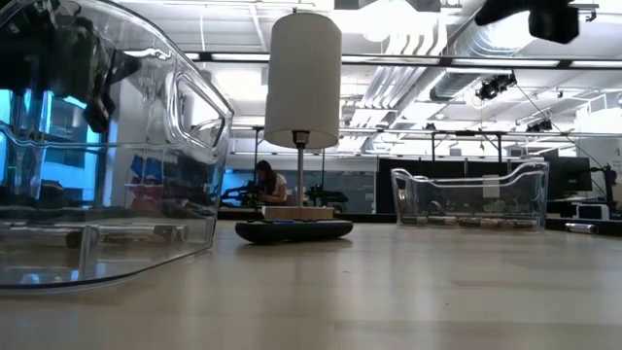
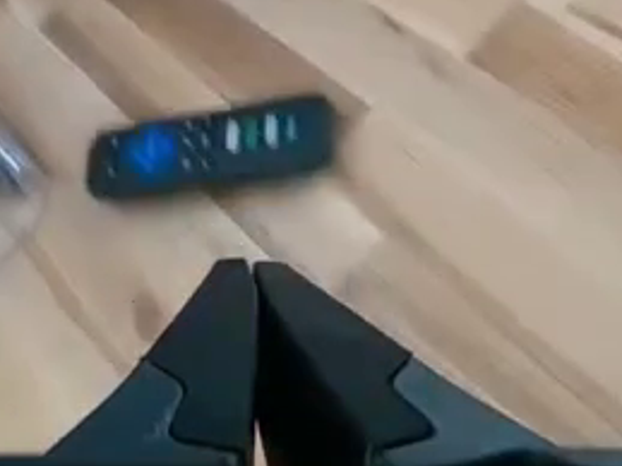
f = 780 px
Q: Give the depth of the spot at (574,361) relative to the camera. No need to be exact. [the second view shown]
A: 33 centimeters
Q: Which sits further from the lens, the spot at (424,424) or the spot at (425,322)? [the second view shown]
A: the spot at (425,322)
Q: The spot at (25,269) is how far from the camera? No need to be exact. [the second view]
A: 43 centimeters
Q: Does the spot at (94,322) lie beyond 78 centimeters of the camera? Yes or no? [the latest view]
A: no
